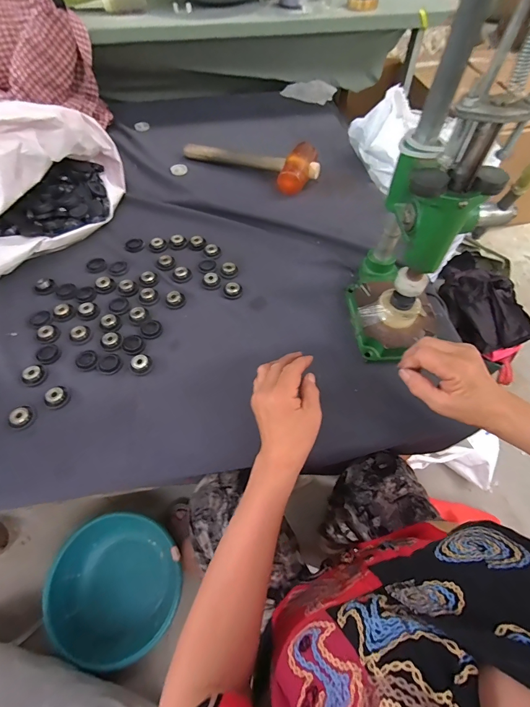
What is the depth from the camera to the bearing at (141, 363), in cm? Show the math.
Edge pixels: (129, 363), (152, 363)
Real size parallel to the image plane: about 3.1 cm
Size in pixels = 152 - 129 = 23 px
Focal length: about 350 px
Depth = focal length * real size / size in pixels = 350 * 3.1 / 23 = 47.2 cm
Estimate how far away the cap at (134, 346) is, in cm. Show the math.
Edge pixels: (122, 345), (144, 345)
Real size parallel to the image plane: about 3.3 cm
Size in pixels = 144 - 122 = 22 px
Depth = focal length * real size / size in pixels = 350 * 3.3 / 22 = 52.5 cm
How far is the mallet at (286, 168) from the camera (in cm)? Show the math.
Edge pixels: (183, 155), (317, 153)
Real size parallel to the image plane: about 28.3 cm
Size in pixels = sqrt((317 - 183)^2 + (155 - 153)^2) = 134 px
Depth = focal length * real size / size in pixels = 350 * 28.3 / 134 = 73.9 cm
